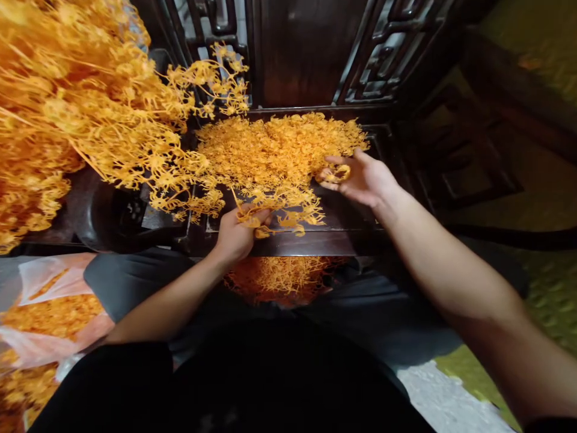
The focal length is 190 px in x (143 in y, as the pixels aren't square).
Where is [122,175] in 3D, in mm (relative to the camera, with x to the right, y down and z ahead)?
(-162, -53, 159)

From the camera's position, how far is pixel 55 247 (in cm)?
42.8

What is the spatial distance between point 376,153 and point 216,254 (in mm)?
560

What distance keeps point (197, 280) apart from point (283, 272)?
34.4 cm

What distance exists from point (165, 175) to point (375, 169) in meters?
0.306

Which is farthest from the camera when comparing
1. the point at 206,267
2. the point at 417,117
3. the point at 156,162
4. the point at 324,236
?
the point at 417,117

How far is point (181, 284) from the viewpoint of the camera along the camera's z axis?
0.821 feet

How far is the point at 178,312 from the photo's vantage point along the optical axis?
0.815 feet

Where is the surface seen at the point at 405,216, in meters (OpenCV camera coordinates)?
(0.168, 0.000, 0.314)

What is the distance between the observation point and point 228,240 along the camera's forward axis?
0.265 m

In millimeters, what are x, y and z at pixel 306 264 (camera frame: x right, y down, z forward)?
(48, 191, 583)

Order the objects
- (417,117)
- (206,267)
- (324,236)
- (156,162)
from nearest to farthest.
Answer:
(156,162)
(206,267)
(324,236)
(417,117)

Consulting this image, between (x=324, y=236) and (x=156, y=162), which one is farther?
(x=324, y=236)

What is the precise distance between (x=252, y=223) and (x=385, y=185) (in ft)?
0.728

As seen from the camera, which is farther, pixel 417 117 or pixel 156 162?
pixel 417 117

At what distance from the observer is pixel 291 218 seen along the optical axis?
0.299 metres

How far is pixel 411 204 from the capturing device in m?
0.315

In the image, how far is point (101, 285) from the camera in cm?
27.1

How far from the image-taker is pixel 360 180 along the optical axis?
1.158ft

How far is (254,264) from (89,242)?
436 mm

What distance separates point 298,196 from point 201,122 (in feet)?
1.470

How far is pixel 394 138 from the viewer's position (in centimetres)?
57.4
